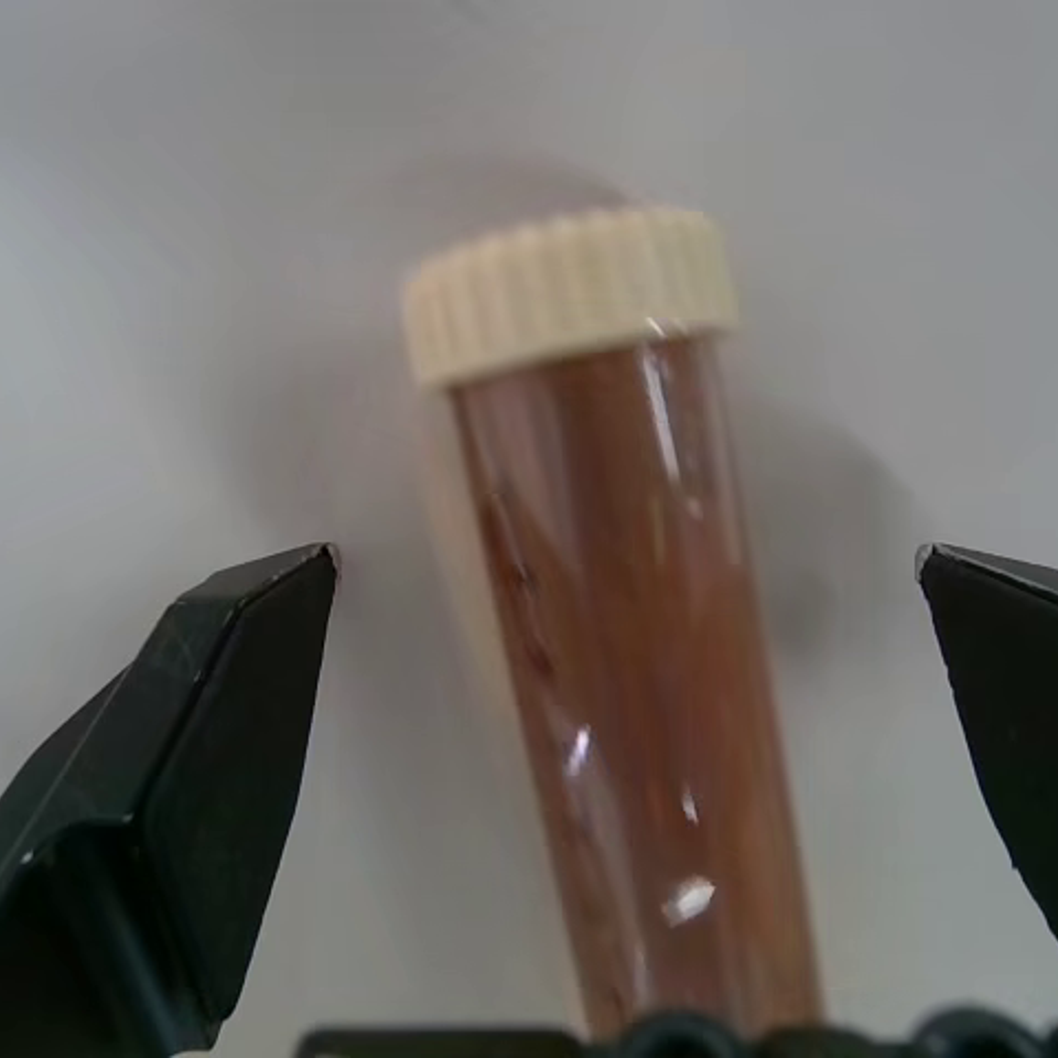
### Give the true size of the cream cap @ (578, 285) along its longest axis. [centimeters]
4 centimeters.

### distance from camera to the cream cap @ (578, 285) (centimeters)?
8 centimeters.

